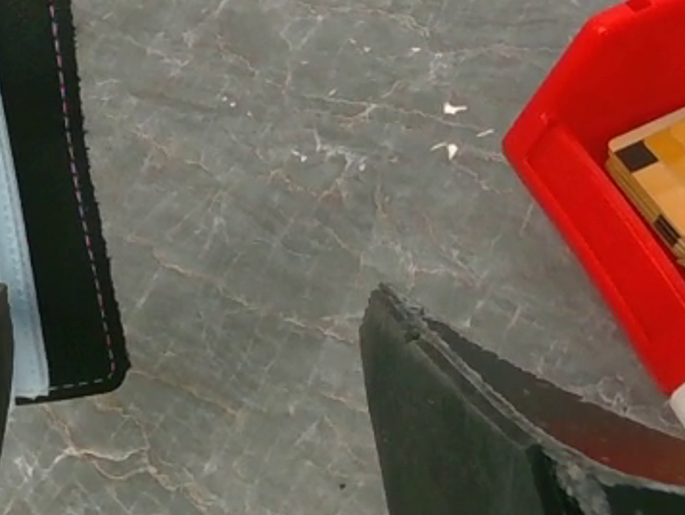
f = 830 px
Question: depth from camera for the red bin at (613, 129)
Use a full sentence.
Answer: Looking through the camera, the red bin at (613, 129) is about 35.8 cm away.

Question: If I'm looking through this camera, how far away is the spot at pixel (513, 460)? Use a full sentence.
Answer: The spot at pixel (513, 460) sits 8.4 cm from the camera.

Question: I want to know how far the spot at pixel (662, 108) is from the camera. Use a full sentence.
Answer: The camera's distance to the spot at pixel (662, 108) comes out to 35.9 cm.

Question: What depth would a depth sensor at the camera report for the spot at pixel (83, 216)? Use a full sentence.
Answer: Relative to the camera, the spot at pixel (83, 216) sits at a depth of 14.4 cm.

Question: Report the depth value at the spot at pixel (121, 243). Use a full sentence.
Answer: The distance from the camera to the spot at pixel (121, 243) is 41.8 cm.

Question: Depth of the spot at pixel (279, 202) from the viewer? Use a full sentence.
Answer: The camera's distance to the spot at pixel (279, 202) comes out to 40.8 cm.

